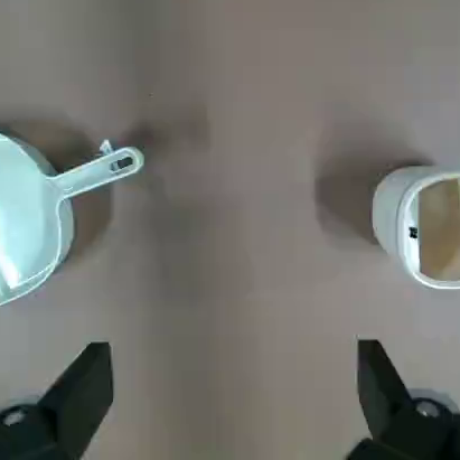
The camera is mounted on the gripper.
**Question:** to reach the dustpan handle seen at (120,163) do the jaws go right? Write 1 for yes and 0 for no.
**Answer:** 0

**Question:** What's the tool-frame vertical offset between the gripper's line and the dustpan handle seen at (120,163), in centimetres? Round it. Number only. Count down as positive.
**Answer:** -5

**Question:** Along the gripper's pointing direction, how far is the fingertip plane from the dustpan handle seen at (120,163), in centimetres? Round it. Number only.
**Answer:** 36

